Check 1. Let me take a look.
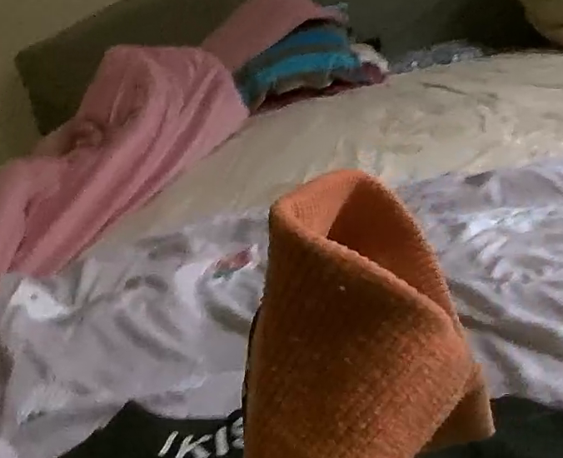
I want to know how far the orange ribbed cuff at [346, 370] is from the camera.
8 centimetres or so.

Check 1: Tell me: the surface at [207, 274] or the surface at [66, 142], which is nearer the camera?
That would be the surface at [207, 274].

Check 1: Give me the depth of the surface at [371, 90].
144 centimetres from the camera.

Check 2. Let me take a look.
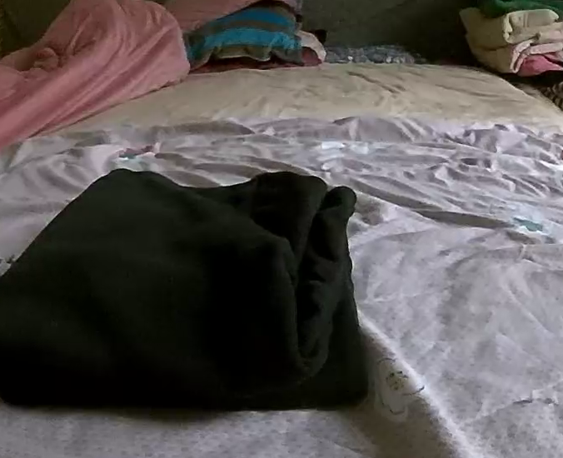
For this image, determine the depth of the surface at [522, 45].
Roughly 148 centimetres from the viewpoint.

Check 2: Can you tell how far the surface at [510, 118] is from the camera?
94 centimetres.

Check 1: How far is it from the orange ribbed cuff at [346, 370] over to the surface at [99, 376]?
40 centimetres or so.

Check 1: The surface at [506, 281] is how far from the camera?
The surface at [506, 281] sits about 37 centimetres away.

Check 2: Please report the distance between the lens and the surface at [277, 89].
Approximately 127 centimetres.

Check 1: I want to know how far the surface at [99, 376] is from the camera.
42 centimetres.

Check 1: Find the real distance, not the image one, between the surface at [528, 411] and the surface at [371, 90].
Estimated: 130 centimetres.

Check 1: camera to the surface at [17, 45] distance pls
That's 217 centimetres.

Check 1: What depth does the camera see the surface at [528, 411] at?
About 24 centimetres from the camera.

